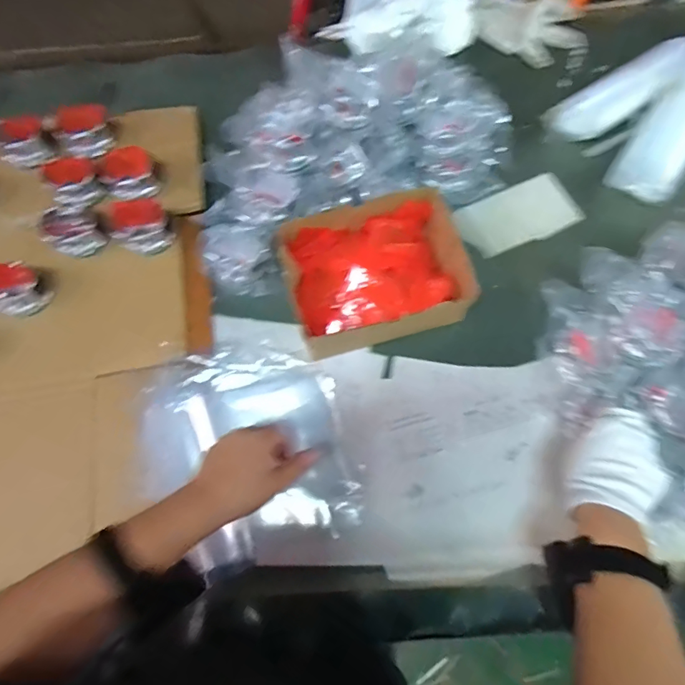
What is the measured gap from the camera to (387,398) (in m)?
0.557

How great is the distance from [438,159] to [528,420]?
350 millimetres

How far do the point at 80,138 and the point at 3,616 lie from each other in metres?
0.587

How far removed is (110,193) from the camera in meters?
0.611

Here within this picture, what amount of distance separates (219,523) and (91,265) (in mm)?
403

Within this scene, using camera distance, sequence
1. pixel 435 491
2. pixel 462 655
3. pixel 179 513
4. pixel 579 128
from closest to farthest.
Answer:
pixel 179 513 < pixel 435 491 < pixel 579 128 < pixel 462 655

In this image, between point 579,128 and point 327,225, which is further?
point 579,128

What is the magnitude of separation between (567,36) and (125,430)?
2.750ft

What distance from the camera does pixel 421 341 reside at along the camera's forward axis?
0.581 meters

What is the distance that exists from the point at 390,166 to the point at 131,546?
1.674ft

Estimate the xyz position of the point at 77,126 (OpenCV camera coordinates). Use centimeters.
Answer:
(-37.3, -30.4, 64.3)

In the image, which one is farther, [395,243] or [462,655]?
[462,655]

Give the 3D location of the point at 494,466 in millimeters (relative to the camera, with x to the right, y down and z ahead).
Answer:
(175, 144, 526)

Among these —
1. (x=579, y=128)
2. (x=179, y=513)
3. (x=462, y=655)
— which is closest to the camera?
(x=179, y=513)

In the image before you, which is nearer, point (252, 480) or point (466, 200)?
point (252, 480)

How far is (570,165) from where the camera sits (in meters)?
0.650

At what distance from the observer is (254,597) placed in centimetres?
48.9

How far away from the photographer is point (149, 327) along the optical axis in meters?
0.721

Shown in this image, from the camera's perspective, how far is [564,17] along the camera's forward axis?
693 millimetres

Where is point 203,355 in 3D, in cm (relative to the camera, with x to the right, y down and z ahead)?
(-17.8, 1.7, 58.2)

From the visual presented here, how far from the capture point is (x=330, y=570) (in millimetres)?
498

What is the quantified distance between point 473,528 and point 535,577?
7.3 centimetres

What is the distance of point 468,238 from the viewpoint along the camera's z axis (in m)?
0.613
